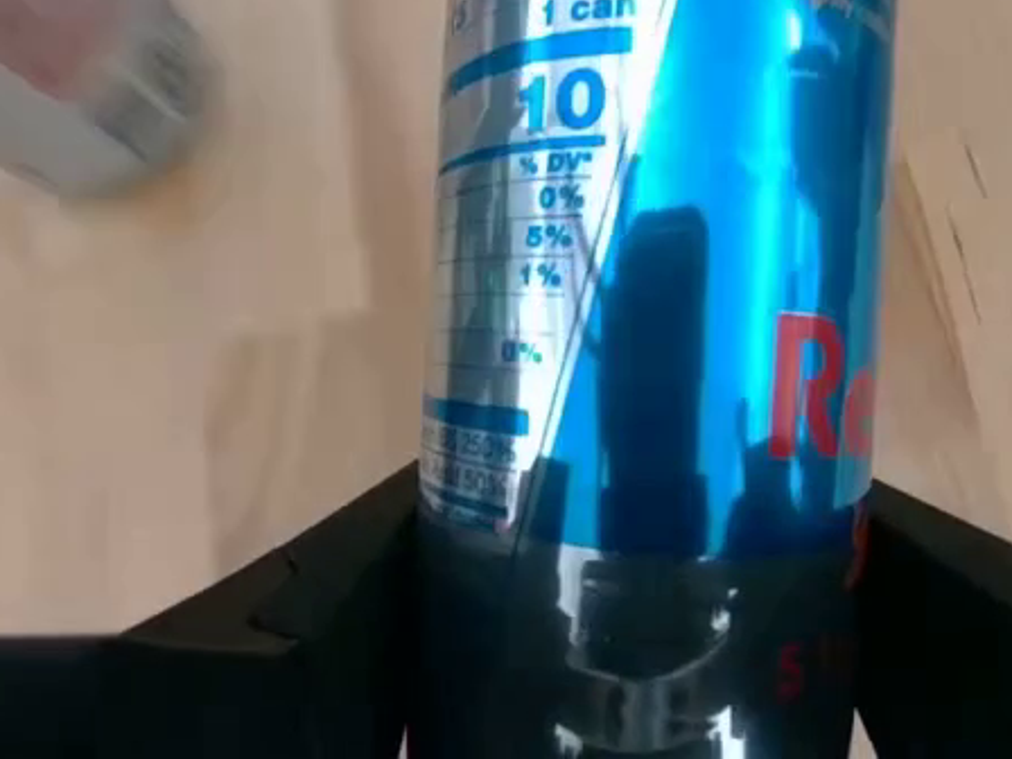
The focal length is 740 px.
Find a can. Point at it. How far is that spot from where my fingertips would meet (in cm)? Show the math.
Where the fingertips would meet: at (631, 481), depth ≈ 10.9 cm
Can: at (667, 96), depth ≈ 6.5 cm
Ahead = object depth - fingertip depth = 6.5 - 10.9 = -4.4 cm
Right of the fingertips ≈ -0.1 cm
Down from the fingertips ≈ -4.2 cm
Straight-line distance = sqrt(ahead^2 + right^2 + down^2) = sqrt((-4.4)^2 + (-0.1)^2 + (-4.2)^2) = 6.1 cm
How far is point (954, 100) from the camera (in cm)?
19.2
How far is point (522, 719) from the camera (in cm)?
6.7
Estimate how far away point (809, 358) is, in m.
0.067
